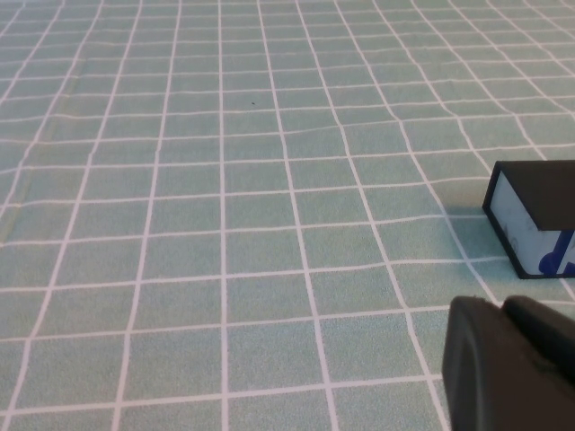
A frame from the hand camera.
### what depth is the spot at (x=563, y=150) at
41.4cm

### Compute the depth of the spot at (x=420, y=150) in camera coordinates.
41.9cm

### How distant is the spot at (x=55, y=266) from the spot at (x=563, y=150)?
36.8cm

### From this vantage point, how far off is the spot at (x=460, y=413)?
10.1cm

